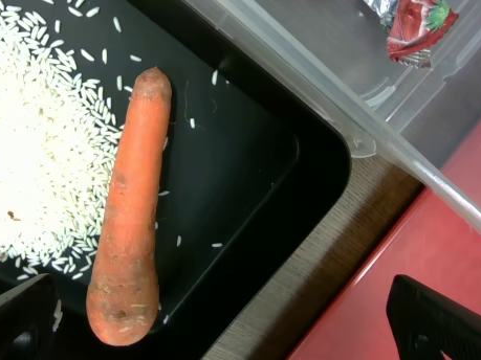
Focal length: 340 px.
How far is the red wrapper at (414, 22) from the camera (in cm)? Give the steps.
Actual span ~ 2.3 cm
Edges: (395, 18), (447, 29)
Apparent span = sqrt((447 - 395)**2 + (29 - 18)**2) = 53 px
Depth = focal length * actual span / apparent span = 340 * 2.3 / 53 = 14.8 cm
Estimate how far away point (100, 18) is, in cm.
15.7
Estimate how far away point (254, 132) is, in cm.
18.9
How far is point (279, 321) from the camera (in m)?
0.246
